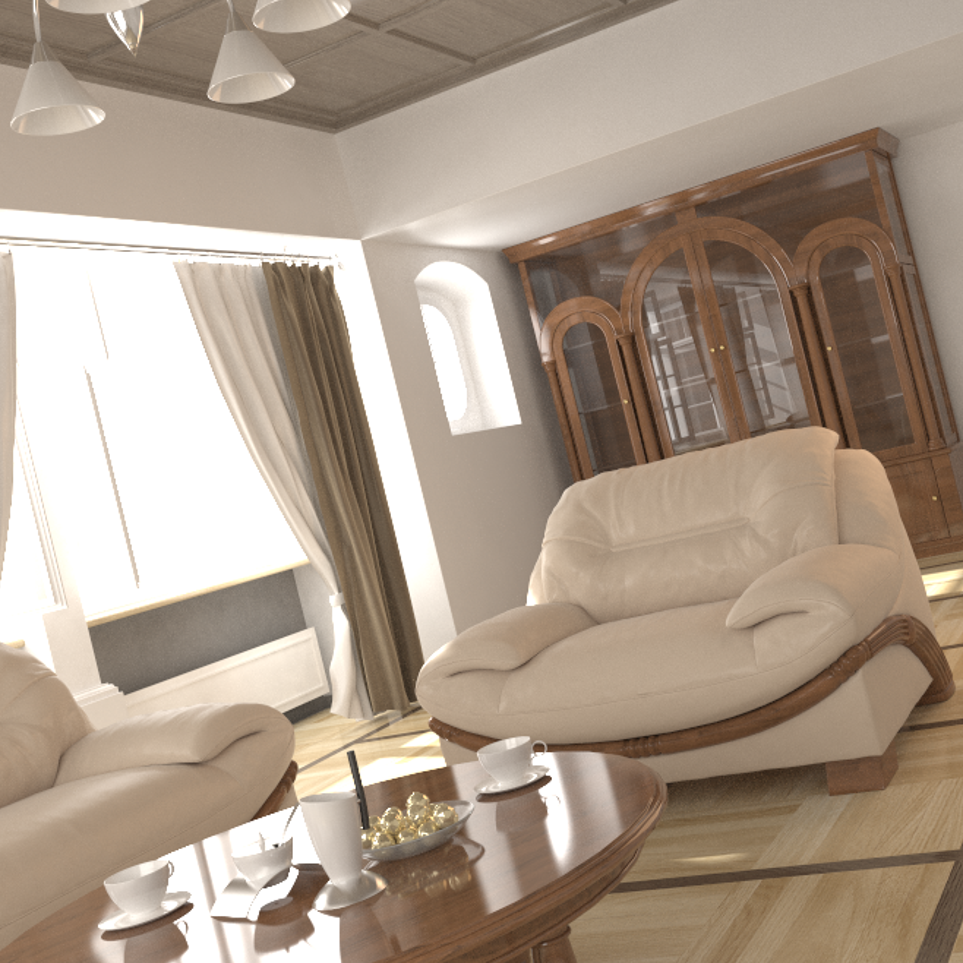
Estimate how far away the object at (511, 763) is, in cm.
246.8
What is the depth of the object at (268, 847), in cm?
212.1
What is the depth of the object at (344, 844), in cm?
201.4
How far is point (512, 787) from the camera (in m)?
2.466
